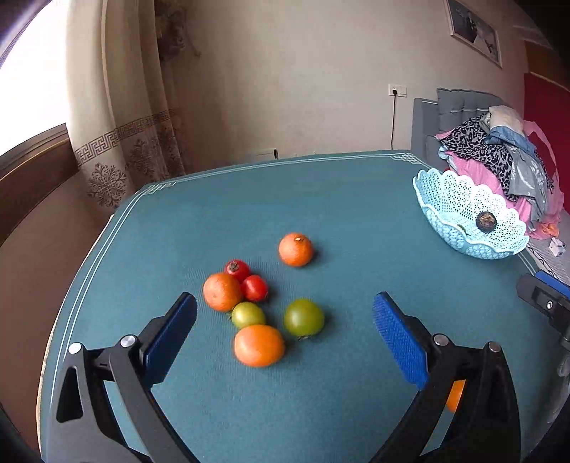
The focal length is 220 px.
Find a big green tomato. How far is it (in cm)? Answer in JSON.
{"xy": [303, 320], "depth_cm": 17.3}
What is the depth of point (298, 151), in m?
1.455
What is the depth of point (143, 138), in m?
0.593
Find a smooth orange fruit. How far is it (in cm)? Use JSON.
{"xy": [258, 344], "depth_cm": 15.5}
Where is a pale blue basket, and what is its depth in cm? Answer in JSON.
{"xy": [450, 199], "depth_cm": 30.9}
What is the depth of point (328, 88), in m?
1.204
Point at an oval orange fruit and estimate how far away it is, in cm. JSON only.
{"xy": [295, 248], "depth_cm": 23.9}
